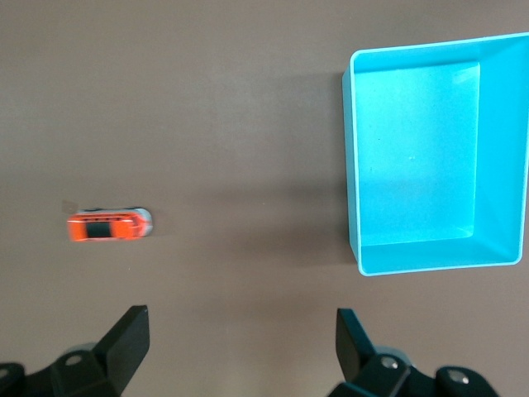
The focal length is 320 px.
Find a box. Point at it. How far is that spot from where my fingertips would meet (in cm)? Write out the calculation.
Where the fingertips would meet: pixel (245, 316), depth ≈ 16.4 cm
Box: pixel (436, 113), depth ≈ 52.7 cm
Ahead = object depth − fingertip depth = 52.7 − 16.4 = 36.3 cm
Right of the fingertips ≈ 29.2 cm
Down from the fingertips ≈ -20.3 cm
Straight-line distance = √(ahead² + right² + down²) = √(36.3² + 29.2² + (-20.3)²) = 50.8 cm
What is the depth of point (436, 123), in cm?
53.0
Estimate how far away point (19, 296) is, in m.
0.607
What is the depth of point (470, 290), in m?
0.585
